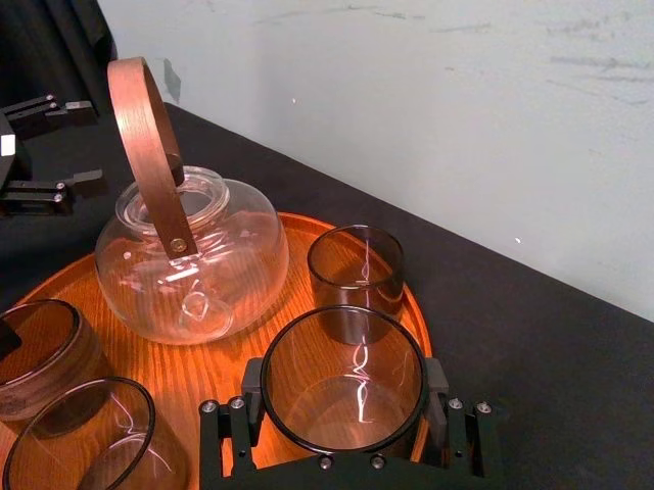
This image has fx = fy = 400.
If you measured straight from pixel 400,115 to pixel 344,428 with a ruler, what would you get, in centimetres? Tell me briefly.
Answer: They're about 28.7 cm apart.
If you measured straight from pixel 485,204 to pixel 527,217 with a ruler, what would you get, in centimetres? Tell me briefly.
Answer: They're about 3.7 cm apart.
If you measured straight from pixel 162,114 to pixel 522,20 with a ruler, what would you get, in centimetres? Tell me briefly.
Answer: They're about 26.3 cm apart.
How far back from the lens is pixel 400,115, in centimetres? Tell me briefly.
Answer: Estimated at 37.4 cm.
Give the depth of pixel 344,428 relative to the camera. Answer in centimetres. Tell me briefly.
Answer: 18.6 cm from the camera.
